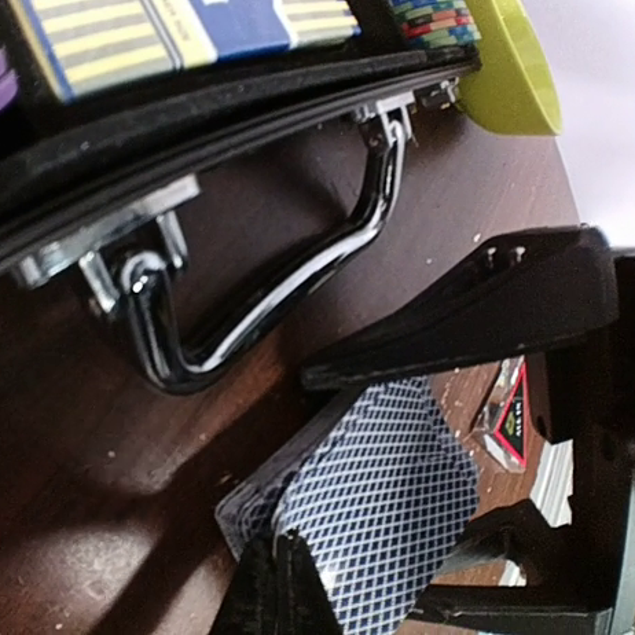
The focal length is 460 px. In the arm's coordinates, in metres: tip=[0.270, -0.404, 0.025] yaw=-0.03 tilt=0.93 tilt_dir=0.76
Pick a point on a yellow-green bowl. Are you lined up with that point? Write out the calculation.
Yellow-green bowl: at (509, 98)
Going straight down, the gripper lands at: (232, 537)
Error right in the picture ≈ 0.124 m
Error up in the picture ≈ 0.169 m
Picture right, in the arm's axes = (cos(yaw), sin(yaw)) = (cos(-0.03), sin(-0.03)) = (1.000, -0.030)
Picture up, in the arm's axes = (-sin(yaw), cos(yaw)) = (0.030, 1.000)
Move = error right × picture right + error up × picture up = 0.124 × (1.000, -0.030) + 0.169 × (0.030, 1.000) = (0.129, 0.165) m
New position = tip + move = (0.270, -0.404) + (0.129, 0.165) = (0.399, -0.239) m
Length of the move = √(0.129² + 0.165²) = 0.209 m
Lined up (within 0.02 m)? 0.209 ≥ 0.02, so no
